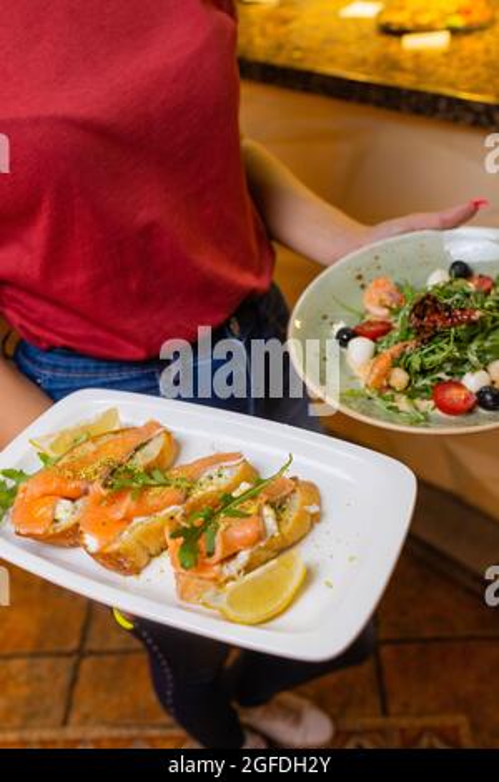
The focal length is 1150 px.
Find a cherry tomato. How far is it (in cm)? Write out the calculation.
Location: (453, 398)
Opposite edges: (433, 391), (474, 405)
Span in the image = √((474 − 433)² + (405 − 391)²) = 43 px
Physical span ≈ 2.7 cm
Depth = focal length × physical span ÷ span in the image = 1150 × 2.7 ÷ 43 = 72.2 cm
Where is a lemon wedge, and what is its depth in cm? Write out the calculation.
Location: (77, 433)
Opposite edges: (37, 450), (118, 416)
Span in the image = √((118 − 37)² + (450 − 416)²) = 88 px
Physical span ≈ 5.5 cm
Depth = focal length × physical span ÷ span in the image = 1150 × 5.5 ÷ 88 = 71.9 cm
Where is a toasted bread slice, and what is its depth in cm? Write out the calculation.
Location: (155, 511)
Opposite edges: (85, 549), (247, 461)
Span in the image = √((247 − 85)² + (549 − 461)²) = 184 px
Physical span ≈ 10.8 cm
Depth = focal length × physical span ÷ span in the image = 1150 × 10.8 ÷ 184 = 67.5 cm
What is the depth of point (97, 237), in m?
0.707
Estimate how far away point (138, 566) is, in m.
0.657
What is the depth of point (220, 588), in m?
0.640
